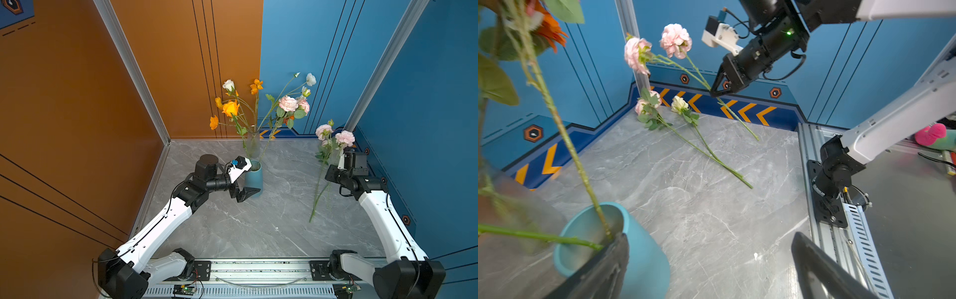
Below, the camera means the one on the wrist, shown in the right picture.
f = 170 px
(1) Width across the pink flower located at column 676, row 40, please. In inches, please. Round it. Answer in JSON.
Solution: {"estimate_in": 3}
(2) Seen from the camera, which is farther off, the pink flower located at column 676, row 40 or the pink-bud sprig located at column 649, row 104? Answer in JSON.
Solution: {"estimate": "pink-bud sprig"}
